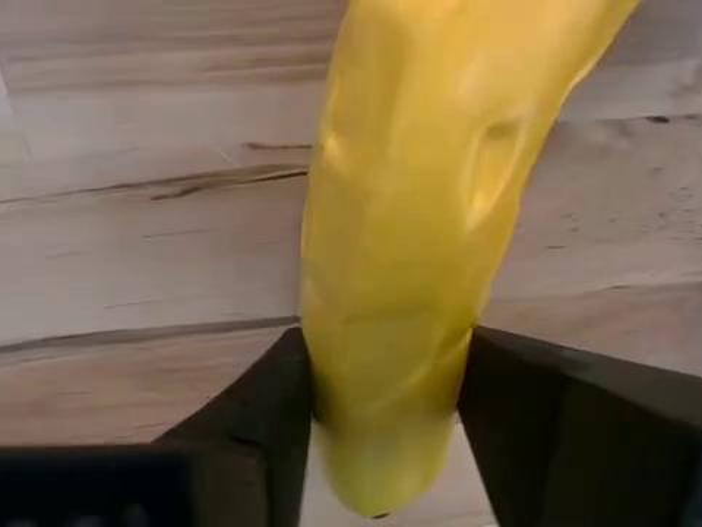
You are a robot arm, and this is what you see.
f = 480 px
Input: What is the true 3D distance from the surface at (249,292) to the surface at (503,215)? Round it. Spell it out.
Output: seven centimetres
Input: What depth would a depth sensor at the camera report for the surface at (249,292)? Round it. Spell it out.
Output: twelve centimetres
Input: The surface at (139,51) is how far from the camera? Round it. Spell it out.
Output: nine centimetres
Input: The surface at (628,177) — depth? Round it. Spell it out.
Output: twelve centimetres
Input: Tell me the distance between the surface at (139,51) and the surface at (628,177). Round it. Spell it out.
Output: eleven centimetres
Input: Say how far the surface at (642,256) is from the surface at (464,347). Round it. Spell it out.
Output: seven centimetres
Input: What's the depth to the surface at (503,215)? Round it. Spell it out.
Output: eight centimetres
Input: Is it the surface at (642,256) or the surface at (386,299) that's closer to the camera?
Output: the surface at (386,299)
